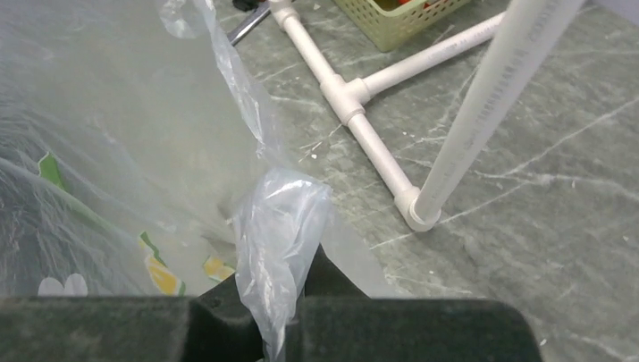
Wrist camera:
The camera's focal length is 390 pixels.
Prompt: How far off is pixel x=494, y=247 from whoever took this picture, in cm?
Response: Approx. 44.5 cm.

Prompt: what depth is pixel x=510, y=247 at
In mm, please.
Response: Approx. 442 mm.

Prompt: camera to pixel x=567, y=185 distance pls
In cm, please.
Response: Approx. 46.3 cm.

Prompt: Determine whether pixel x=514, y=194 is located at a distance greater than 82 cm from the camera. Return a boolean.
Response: False

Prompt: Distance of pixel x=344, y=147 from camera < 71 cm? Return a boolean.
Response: True

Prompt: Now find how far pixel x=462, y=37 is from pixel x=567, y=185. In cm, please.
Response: Approx. 23.0 cm.

